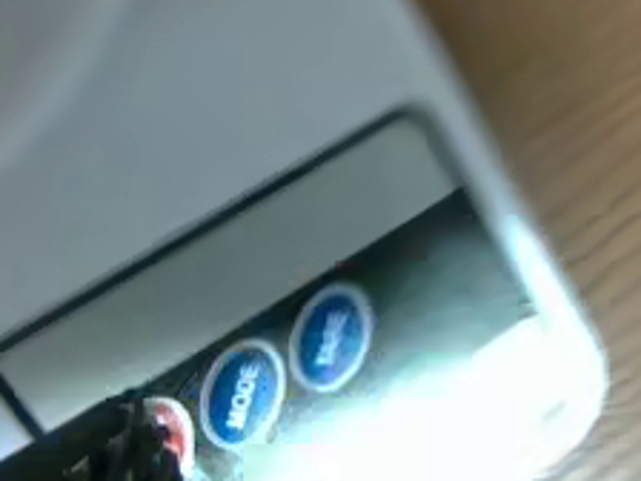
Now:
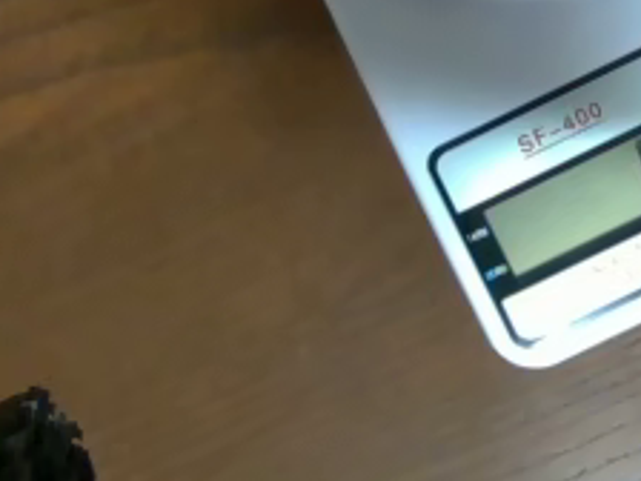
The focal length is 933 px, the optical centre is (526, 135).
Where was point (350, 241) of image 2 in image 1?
out of view
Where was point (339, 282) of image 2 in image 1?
out of view
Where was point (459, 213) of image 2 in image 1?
out of view
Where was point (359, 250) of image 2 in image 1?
out of view
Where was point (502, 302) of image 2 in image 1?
out of view
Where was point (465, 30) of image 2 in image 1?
out of view
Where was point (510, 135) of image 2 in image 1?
out of view
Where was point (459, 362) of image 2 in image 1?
out of view
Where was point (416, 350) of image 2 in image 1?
out of view
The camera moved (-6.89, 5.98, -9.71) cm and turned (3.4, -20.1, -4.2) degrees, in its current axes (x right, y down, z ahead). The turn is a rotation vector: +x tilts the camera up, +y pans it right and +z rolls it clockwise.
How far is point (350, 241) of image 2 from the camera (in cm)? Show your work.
Same point in image 1: out of view, so can't triangulate
Depth ≈ 25.1 cm
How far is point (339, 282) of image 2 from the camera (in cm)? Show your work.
Same point in image 1: out of view, so can't triangulate
Depth ≈ 25.1 cm
